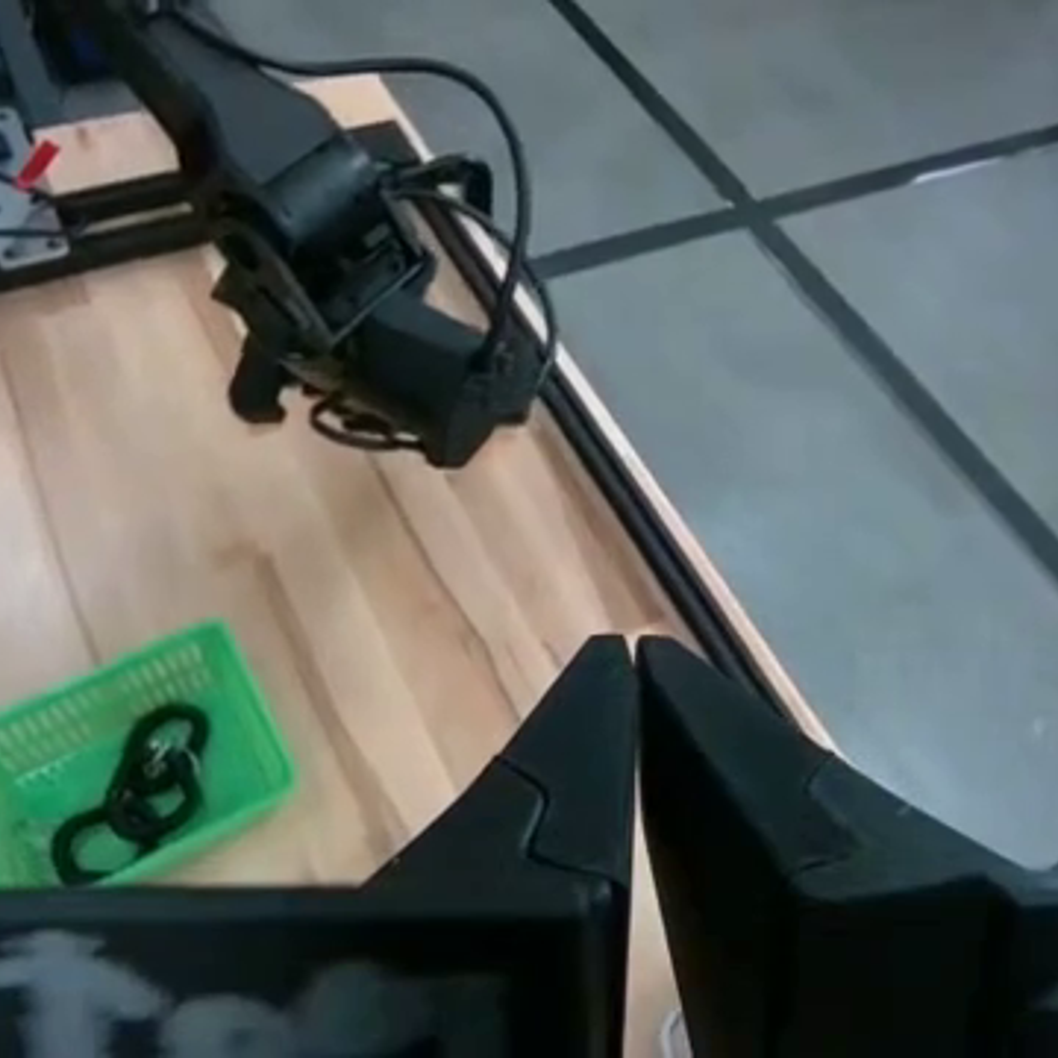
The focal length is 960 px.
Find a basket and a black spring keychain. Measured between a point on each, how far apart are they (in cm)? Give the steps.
Basket: at (30, 759), depth: about 51.8 cm
Black spring keychain: at (157, 768), depth: about 53.0 cm
Difference across the image: about 6.5 cm
Depth difference = 53.0 - 51.8 = 1.2 cm
Total distance = sqrt(difference across the image^2 + depth difference^2) = sqrt(6.5^2 + 1.2^2) = 6.6 cm
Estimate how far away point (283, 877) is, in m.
0.519
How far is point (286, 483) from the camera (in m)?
0.653
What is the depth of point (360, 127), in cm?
83.3
